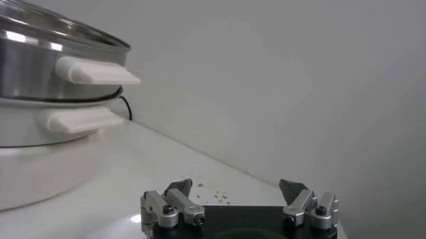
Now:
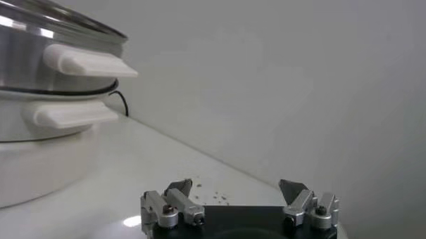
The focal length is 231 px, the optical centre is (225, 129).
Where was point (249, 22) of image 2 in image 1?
[246, 27]
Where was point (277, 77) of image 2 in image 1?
[274, 79]
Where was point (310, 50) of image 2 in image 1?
[305, 53]
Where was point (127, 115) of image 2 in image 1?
[130, 119]
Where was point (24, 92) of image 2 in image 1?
[39, 101]
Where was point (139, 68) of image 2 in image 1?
[141, 72]
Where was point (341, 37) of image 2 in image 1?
[335, 40]
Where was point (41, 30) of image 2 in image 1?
[51, 44]
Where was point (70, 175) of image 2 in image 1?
[79, 176]
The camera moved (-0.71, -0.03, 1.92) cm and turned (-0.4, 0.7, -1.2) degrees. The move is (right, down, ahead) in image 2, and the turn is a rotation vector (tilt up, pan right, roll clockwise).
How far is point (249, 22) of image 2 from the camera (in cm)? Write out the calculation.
In image 1: (246, 27)
Lens distortion: small
Without the rotation = (246, 27) rotated by (0.4, -0.7, 1.2) degrees = (245, 26)
Parallax in x = 245 - 249 = -4 px, too small to triangulate
Depth by eye ≈ 51.3 cm
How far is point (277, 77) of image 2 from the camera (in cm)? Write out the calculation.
In image 1: (274, 79)
Lens distortion: small
Without the rotation = (274, 79) rotated by (0.4, -0.7, 1.2) degrees = (272, 78)
Parallax in x = 272 - 277 = -5 px, too small to triangulate
Depth by eye ≈ 52.2 cm
